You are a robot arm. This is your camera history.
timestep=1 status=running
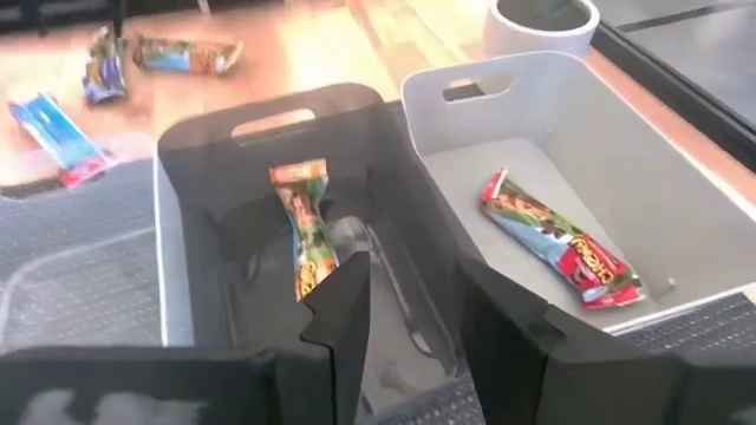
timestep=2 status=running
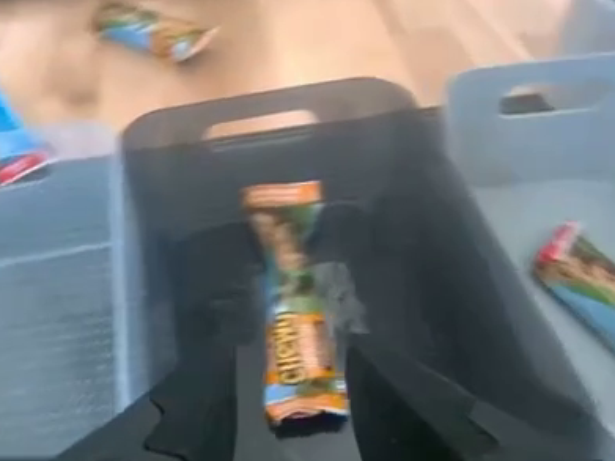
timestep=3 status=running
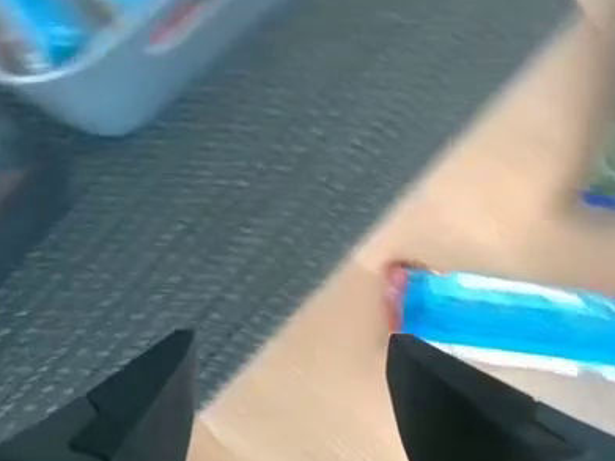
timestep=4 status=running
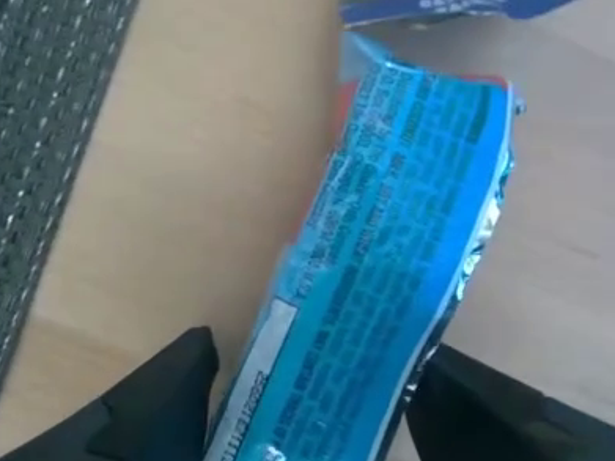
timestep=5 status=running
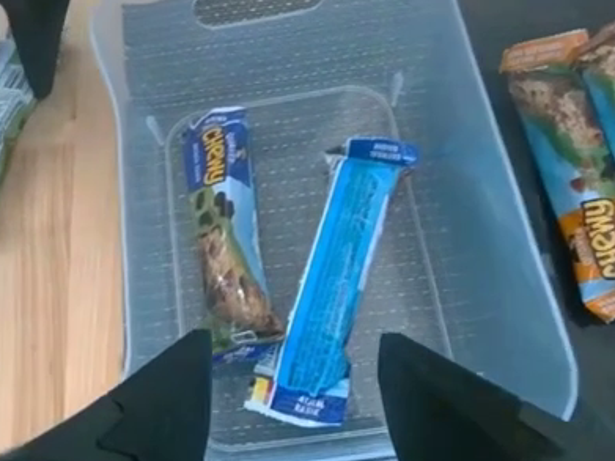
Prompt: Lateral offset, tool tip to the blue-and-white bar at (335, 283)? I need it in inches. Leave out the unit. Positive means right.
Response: 0.9

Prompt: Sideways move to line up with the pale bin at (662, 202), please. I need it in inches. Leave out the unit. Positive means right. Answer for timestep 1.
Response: 6.8

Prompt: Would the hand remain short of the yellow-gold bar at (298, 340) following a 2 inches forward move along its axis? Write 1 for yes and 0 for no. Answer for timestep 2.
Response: 1

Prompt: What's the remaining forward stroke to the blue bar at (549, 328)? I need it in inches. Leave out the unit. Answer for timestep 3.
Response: 2.7

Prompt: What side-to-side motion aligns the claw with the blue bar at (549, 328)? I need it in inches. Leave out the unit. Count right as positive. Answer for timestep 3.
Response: 3.8

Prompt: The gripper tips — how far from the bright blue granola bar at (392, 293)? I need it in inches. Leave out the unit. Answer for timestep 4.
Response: 1.3

